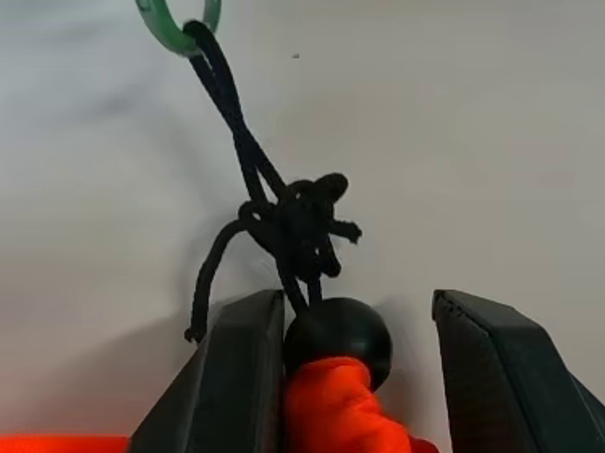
<question>Are the camera and pixel (x=109, y=266) more than 30 centimetres apart?</question>
<answer>no</answer>
<question>Estimate the true distance between pixel (x=317, y=379) and pixel (x=520, y=392). (in centimetres) Roughly is fine. Write numbers in words.</question>
<answer>three centimetres</answer>
<question>4.7 centimetres: is pixel (x=102, y=309) farther than that from the camera?</question>
<answer>yes</answer>
<question>Estimate the distance from the camera to pixel (x=520, y=392). (in centimetres) Roughly is fine. Write numbers in words.</question>
<answer>seven centimetres</answer>
